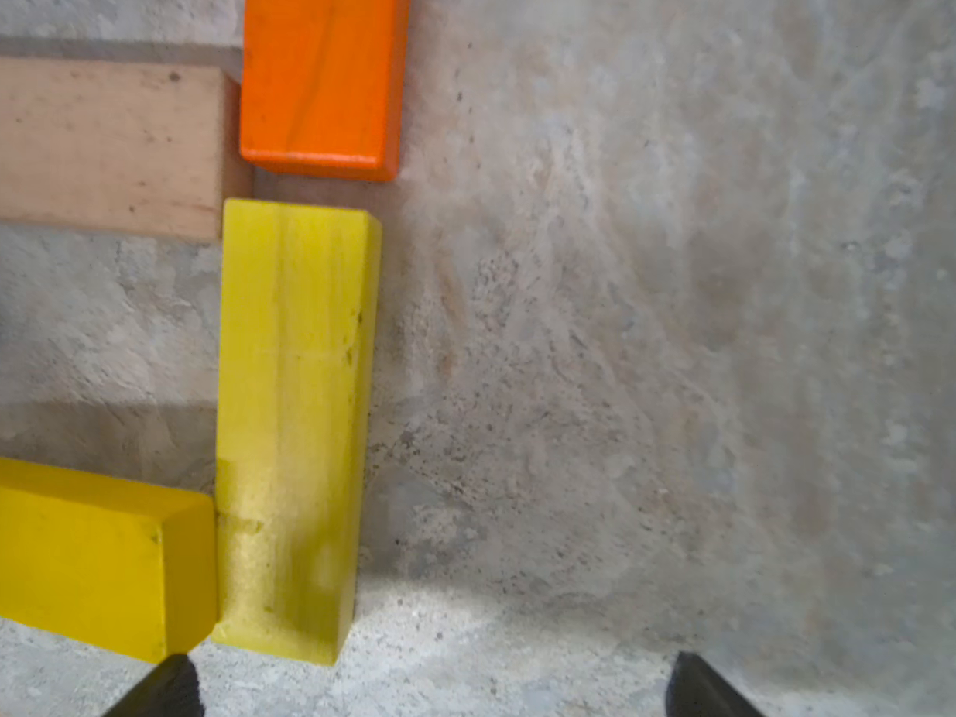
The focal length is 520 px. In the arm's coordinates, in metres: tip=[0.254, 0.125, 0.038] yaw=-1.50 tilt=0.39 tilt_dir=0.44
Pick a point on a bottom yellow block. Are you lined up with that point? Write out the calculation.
Bottom yellow block: at (34, 547)
Where the gripper would land: (445, 592)
Offset right in the image ≈ -0.087 m
Offset up in the image ≈ 0.014 m
Image right, in the arm's axes = (cos(yaw), sin(yaw)) = (cos(-1.50), sin(-1.50)) = (0.071, -0.997)
Image up, in the arm's axes = (-sin(yaw), cos(yaw)) = (0.997, 0.071)
Move = offset right · image right + offset up · image up = -0.087 · (0.071, -0.997) + 0.014 · (0.997, 0.071) = (0.008, 0.088) m
Target = tip + move = (0.254, 0.125) + (0.008, 0.088) = (0.262, 0.213) m
Distance to move = √(0.008² + 0.088²) = 0.088 m
Lined up (within 0.02 m)? 0.088 ≥ 0.02, so no
